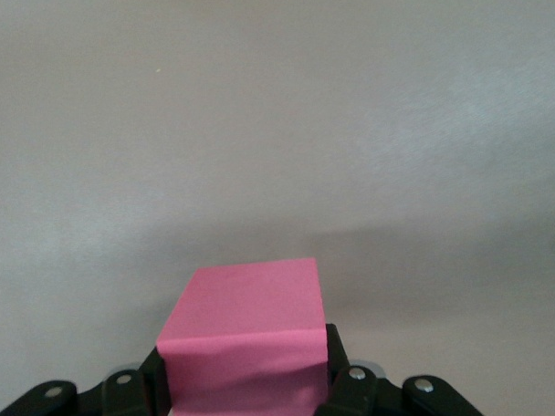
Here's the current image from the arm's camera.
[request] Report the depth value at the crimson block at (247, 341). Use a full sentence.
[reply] The crimson block at (247, 341) has a depth from the camera of 11.1 cm.
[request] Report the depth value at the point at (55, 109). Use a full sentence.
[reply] Relative to the camera, the point at (55, 109) sits at a depth of 27.8 cm.
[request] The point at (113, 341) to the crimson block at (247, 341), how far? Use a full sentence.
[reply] As the crow flies, the point at (113, 341) to the crimson block at (247, 341) is 22.1 cm.
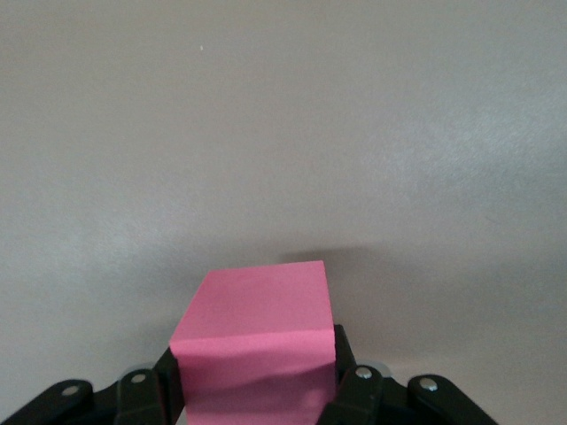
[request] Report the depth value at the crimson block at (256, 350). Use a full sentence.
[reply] The crimson block at (256, 350) has a depth from the camera of 11.6 cm.
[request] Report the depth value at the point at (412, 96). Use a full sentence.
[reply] Relative to the camera, the point at (412, 96) sits at a depth of 20.9 cm.
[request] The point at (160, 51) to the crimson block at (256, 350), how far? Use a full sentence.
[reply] As the crow flies, the point at (160, 51) to the crimson block at (256, 350) is 20.8 cm.
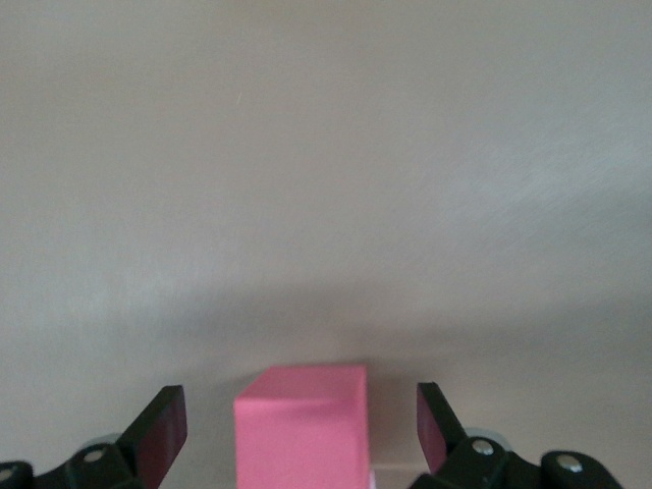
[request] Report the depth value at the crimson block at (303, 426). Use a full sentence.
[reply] The crimson block at (303, 426) has a depth from the camera of 17.6 cm.
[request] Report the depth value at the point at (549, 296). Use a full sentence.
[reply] Relative to the camera, the point at (549, 296) sits at a depth of 21.9 cm.
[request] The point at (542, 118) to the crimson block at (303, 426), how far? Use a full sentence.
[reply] As the crow flies, the point at (542, 118) to the crimson block at (303, 426) is 20.7 cm.
